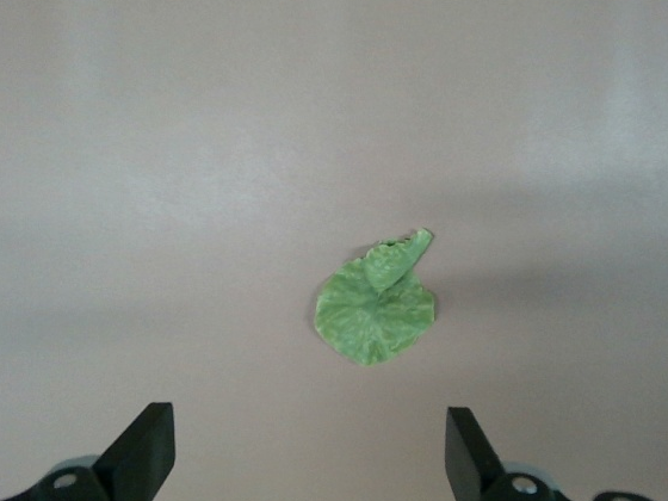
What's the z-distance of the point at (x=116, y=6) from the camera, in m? 0.436 m.
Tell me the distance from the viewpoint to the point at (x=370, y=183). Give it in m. 0.443 m.
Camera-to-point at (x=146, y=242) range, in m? 0.462 m.
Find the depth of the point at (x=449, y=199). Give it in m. 0.440 m.
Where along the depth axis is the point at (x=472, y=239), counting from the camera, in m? 0.444 m.
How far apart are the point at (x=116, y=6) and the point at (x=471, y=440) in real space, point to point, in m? 0.485 m.
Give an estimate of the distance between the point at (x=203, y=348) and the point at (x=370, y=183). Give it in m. 0.237 m.
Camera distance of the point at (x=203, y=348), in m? 0.472 m.
